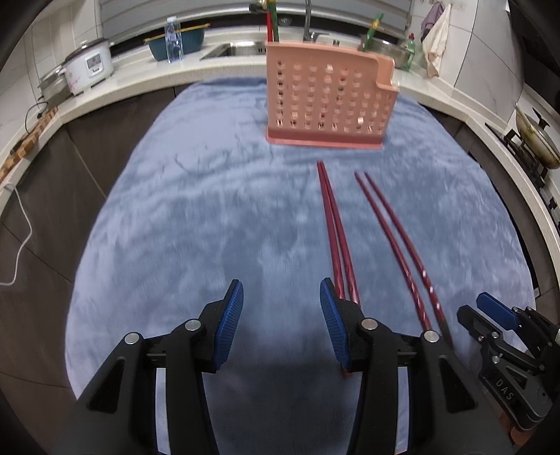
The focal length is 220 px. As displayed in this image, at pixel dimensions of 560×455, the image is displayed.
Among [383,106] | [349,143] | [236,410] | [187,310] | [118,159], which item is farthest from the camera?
[118,159]

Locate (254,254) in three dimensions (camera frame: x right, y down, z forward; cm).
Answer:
(-2.3, 2.4, 19.1)

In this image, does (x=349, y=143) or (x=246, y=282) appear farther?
(x=349, y=143)

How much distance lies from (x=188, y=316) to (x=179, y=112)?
0.397 meters

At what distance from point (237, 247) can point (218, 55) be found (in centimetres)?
78.5

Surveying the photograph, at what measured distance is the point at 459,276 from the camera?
18.1cm

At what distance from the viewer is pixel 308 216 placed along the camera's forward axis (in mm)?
218

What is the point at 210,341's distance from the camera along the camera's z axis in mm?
71

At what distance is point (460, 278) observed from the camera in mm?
180

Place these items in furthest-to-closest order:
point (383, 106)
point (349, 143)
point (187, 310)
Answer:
point (349, 143)
point (383, 106)
point (187, 310)

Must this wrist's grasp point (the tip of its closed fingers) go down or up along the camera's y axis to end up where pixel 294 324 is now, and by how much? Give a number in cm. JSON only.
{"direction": "down", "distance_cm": 4.2}

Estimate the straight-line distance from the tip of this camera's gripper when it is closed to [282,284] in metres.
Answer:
0.048

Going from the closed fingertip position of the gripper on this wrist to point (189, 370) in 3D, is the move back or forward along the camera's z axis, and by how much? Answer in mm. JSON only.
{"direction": "back", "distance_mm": 77}

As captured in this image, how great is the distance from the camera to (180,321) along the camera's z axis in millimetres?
153

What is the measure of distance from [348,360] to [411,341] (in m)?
0.030

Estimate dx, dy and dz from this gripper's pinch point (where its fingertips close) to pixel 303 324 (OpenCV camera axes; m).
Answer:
(0.018, 0.042, 0.028)

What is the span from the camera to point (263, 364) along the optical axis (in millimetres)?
140

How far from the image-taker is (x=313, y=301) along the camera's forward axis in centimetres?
17.0

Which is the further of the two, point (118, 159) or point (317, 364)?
point (118, 159)

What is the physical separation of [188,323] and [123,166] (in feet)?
2.818

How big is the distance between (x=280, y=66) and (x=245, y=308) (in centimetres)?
26.0

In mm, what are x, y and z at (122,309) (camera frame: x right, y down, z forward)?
(-146, 76, 148)

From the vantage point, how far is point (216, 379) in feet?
0.426

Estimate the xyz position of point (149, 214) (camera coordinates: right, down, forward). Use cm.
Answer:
(-14.3, -1.5, 20.5)

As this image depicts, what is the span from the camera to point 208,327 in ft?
0.256

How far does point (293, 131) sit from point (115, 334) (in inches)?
12.54

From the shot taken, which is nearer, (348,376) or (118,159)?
(348,376)
